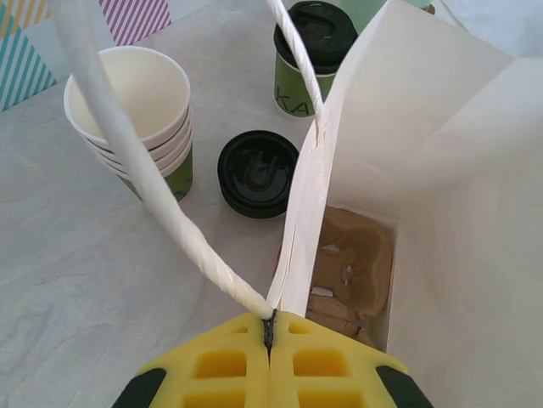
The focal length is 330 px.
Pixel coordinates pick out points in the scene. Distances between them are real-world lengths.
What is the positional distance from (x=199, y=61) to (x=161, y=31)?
7.7 centimetres

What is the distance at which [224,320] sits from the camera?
33.4 cm

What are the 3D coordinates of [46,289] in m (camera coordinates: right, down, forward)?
(-0.219, 0.084, 0.327)

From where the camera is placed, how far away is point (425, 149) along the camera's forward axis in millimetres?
204

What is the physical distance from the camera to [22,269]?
33.2 centimetres

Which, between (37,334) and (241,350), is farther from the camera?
(37,334)

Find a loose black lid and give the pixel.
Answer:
(257, 172)

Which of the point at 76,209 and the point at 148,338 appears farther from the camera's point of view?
the point at 76,209

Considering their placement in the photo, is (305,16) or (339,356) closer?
(339,356)

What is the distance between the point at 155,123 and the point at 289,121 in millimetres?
178

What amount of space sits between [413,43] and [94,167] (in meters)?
0.353

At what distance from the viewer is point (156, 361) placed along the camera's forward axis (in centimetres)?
6.6

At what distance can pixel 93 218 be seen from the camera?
1.177 ft

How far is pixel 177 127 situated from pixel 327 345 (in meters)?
0.204

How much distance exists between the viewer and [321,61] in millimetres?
326

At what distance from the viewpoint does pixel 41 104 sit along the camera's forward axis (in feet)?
1.326

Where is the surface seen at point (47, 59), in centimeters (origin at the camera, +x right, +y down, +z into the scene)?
(-25.8, -17.1, 38.9)

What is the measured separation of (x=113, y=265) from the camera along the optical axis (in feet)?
1.125
